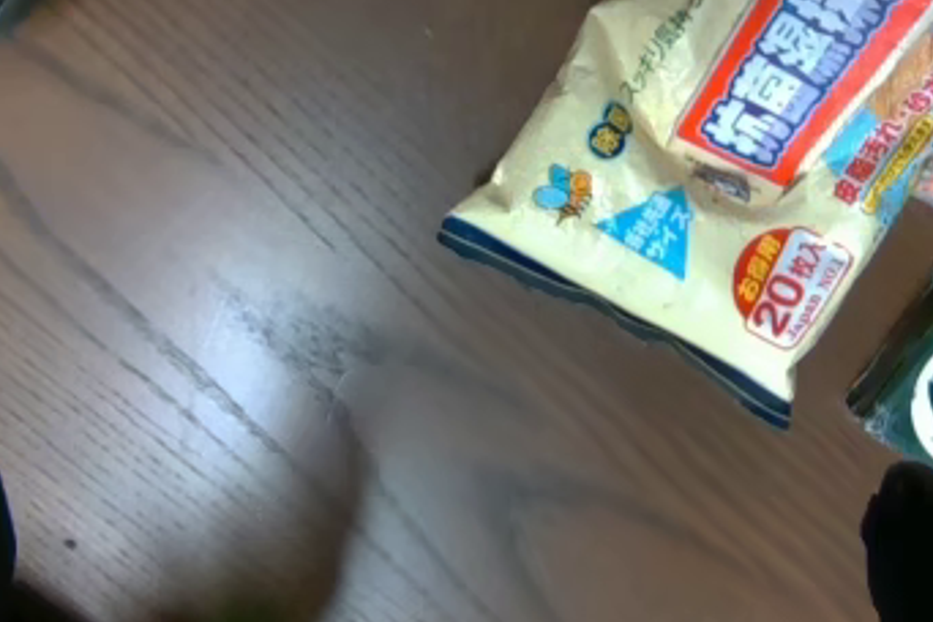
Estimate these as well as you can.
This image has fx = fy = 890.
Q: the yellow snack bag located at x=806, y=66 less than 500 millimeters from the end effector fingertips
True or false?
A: True.
